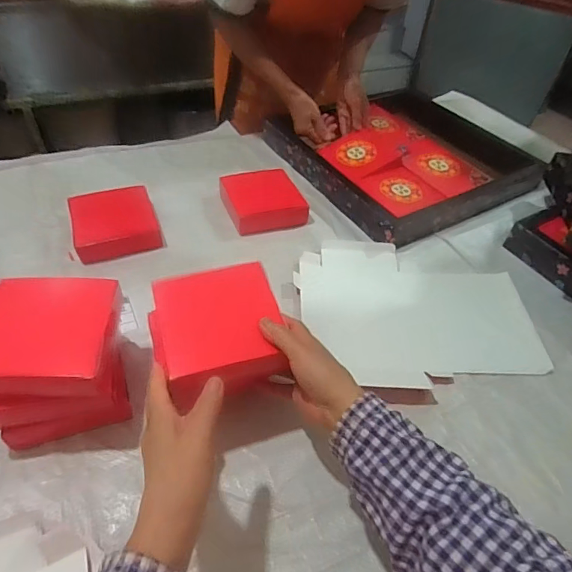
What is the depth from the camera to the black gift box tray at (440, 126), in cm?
88.4
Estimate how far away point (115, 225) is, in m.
0.70
